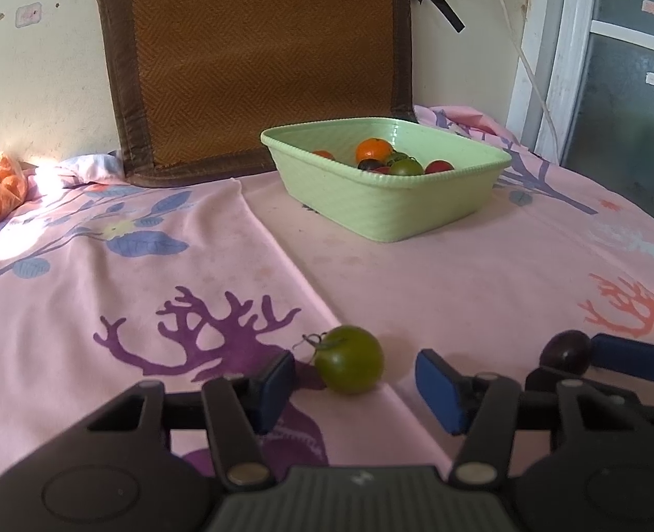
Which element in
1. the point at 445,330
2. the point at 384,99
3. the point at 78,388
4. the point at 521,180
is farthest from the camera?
the point at 384,99

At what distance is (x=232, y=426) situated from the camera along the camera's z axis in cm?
7.6

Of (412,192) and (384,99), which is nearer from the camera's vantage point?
(412,192)

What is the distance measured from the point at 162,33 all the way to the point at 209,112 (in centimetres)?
11.0

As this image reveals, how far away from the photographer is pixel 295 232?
262mm

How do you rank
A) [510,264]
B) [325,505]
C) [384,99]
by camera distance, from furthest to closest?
[384,99] → [510,264] → [325,505]

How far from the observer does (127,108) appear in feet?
1.188

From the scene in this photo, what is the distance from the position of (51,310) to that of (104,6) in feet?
1.058

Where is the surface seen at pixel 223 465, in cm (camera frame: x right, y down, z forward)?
(-2.0, 3.6, 6.3)

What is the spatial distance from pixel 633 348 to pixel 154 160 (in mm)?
448

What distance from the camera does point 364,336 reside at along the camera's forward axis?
0.144 meters

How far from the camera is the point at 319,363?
14.5cm

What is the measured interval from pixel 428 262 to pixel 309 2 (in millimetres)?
336

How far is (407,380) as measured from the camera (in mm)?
159

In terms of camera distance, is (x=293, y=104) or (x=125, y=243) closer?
(x=125, y=243)

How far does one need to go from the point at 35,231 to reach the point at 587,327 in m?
0.417

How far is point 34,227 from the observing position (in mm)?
269

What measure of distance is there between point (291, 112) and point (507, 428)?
0.433 meters

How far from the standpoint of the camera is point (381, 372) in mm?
146

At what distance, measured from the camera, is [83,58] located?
12.43 inches

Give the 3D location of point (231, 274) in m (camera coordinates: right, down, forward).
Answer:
(-0.055, 0.005, 0.219)

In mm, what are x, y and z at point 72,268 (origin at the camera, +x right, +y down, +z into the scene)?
(-168, 1, 215)

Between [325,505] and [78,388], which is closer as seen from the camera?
[325,505]
